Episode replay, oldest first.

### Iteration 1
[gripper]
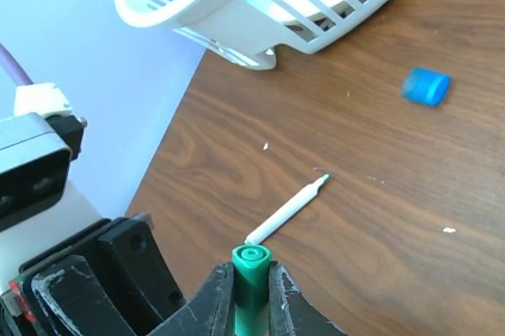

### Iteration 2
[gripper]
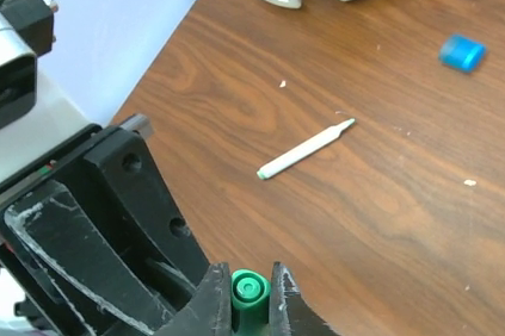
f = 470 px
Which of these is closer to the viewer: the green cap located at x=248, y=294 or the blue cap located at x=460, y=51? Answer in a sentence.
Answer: The green cap is closest.
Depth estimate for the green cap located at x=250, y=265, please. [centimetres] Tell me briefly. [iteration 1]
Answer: Around 13.8 centimeters.
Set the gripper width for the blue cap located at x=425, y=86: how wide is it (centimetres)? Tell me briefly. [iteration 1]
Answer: About 3.4 centimeters, judging by the image.
